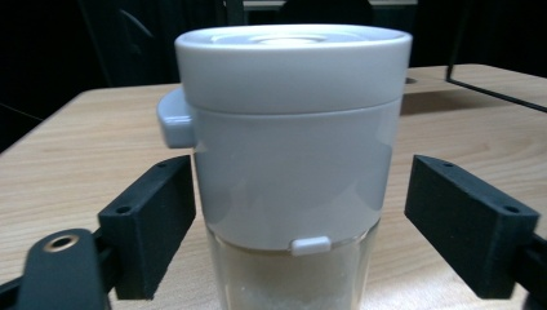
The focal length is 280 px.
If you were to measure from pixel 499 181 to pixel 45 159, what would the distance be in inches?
18.94

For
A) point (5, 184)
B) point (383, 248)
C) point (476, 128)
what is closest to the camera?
point (383, 248)

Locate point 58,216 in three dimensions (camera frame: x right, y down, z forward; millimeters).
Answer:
(-181, 51, 234)

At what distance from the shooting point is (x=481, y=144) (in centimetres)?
33.4

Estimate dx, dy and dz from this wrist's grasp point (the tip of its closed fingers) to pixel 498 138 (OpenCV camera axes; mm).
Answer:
(269, -28, 230)

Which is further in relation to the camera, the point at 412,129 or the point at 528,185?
the point at 412,129

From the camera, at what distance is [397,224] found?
222 mm

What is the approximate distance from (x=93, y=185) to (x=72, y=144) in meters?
0.114

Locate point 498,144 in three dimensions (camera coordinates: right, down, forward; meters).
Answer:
(0.270, -0.013, 0.333)

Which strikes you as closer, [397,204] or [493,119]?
[397,204]

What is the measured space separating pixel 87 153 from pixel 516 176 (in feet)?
1.525

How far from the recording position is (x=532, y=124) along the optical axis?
0.379 m

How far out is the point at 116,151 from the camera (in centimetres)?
32.8

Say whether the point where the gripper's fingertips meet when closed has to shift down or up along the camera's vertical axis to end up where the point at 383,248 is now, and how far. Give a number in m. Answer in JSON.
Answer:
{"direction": "down", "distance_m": 0.060}

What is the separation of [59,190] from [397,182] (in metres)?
0.323

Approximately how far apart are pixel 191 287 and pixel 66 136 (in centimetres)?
31.3

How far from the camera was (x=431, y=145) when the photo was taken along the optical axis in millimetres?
334

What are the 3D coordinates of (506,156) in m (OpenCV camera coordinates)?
(0.258, 0.002, 0.308)

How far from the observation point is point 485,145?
1.088 feet

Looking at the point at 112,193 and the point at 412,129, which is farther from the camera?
the point at 412,129

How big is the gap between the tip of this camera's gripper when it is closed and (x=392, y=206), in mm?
162

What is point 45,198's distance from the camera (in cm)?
25.5

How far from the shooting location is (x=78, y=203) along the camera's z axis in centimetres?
24.8

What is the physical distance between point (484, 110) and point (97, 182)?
531 mm

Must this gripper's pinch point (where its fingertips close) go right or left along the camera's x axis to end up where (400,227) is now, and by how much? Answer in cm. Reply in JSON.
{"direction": "right", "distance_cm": 9.0}

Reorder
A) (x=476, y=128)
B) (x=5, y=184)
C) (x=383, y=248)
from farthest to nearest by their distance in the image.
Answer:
(x=476, y=128) > (x=5, y=184) > (x=383, y=248)

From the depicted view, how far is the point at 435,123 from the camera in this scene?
1.269 feet
